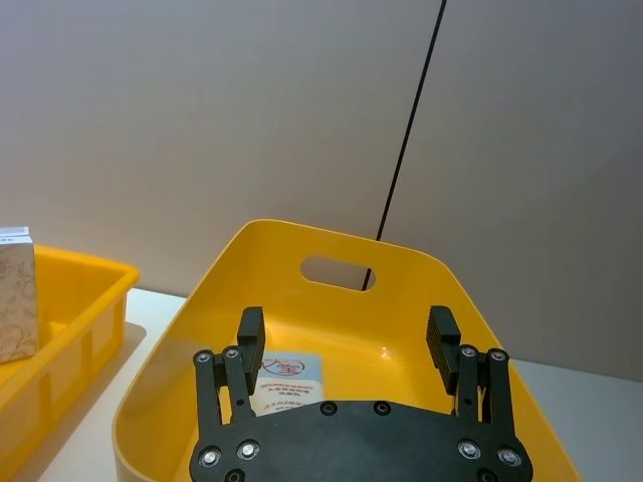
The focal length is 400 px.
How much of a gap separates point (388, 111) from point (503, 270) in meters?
0.218

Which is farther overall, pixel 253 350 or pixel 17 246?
pixel 17 246

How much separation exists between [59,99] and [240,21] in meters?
0.190

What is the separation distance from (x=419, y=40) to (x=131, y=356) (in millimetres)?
381

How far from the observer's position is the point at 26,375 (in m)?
0.216

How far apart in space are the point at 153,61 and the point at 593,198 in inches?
17.95

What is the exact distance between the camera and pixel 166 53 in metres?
0.359

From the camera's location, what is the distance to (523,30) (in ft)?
1.147

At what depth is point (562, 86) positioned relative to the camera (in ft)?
1.203

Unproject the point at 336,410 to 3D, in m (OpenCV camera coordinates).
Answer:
(0.004, 0.052, 0.121)

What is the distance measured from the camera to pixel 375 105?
375mm

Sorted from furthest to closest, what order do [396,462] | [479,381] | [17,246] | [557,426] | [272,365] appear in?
[557,426] > [272,365] > [17,246] > [479,381] > [396,462]

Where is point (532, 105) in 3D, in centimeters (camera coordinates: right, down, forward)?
(20.0, -12.9, 37.3)

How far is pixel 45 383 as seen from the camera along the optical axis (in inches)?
9.40

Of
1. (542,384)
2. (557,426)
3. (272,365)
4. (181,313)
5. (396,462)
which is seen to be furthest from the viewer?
(542,384)

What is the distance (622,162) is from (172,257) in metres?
0.479

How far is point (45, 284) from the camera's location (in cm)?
34.3

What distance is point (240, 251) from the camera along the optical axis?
35.8 cm

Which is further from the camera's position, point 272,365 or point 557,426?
point 557,426

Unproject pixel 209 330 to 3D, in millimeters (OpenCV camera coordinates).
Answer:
(-81, 64, 279)

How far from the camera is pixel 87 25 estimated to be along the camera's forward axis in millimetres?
350

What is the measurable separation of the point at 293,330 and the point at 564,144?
33.3cm

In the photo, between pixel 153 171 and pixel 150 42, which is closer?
pixel 150 42
